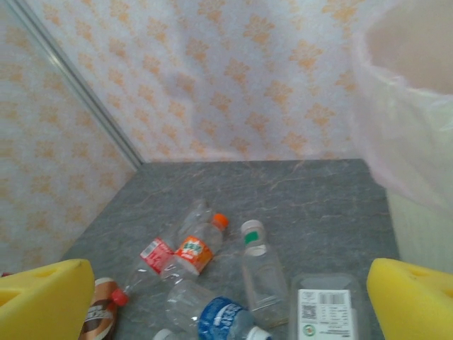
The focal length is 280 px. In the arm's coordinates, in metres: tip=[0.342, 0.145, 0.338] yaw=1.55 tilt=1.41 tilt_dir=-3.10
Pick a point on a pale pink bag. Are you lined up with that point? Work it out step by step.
Pale pink bag: at (403, 106)
Spot straight below the gripper: below the image
Error right in the image ≈ 0.105 m
Error up in the image ≈ 0.102 m
Image right, in the arm's axes = (cos(yaw), sin(yaw)) = (cos(1.55), sin(1.55)) = (0.021, 1.000)
Image up, in the arm's axes = (-sin(yaw), cos(yaw)) = (-1.000, 0.021)
Move = error right × image right + error up × image up = 0.105 × (0.021, 1.000) + 0.102 × (-1.000, 0.021) = (-0.100, 0.107) m
Target = tip + move = (0.342, 0.145) + (-0.100, 0.107) = (0.242, 0.252) m
Distance to move = √((-0.100)² + 0.107²) = 0.146 m
Lined up (within 0.02 m)? 0.146 ≥ 0.02, so no
